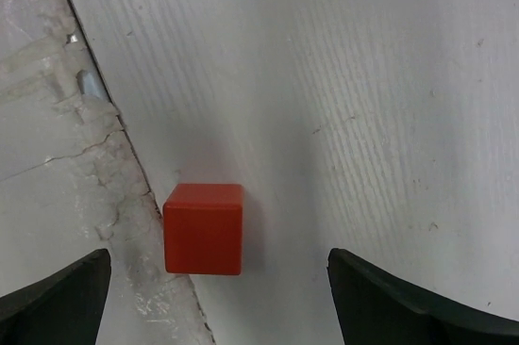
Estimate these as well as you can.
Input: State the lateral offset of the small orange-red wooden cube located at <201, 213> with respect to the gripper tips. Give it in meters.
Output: 0.007 m left
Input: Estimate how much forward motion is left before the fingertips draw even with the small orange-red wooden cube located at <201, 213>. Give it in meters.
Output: 0.005 m
